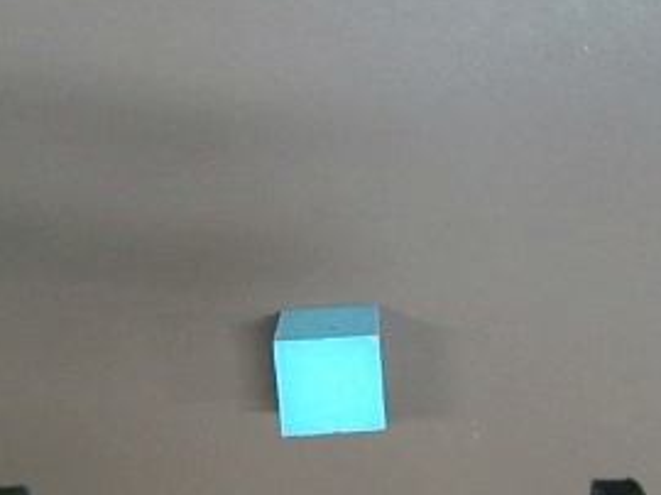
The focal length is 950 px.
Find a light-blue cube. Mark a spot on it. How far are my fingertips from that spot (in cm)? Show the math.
Where the fingertips would meet: at (315, 493), depth: about 16.4 cm
Light-blue cube: at (326, 346), depth: about 54.2 cm
Forward = object depth - fingertip depth = 54.2 - 16.4 = 37.8 cm
Right of the fingertips: about -1.9 cm
Down from the fingertips: about 5.3 cm
Straight-line distance = sqrt(forward^2 + right^2 + down^2) = sqrt(37.8^2 + (-1.9)^2 + 5.3^2) = 38.2 cm
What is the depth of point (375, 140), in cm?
58.5
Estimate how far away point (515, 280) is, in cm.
59.9
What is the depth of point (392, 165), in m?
0.587
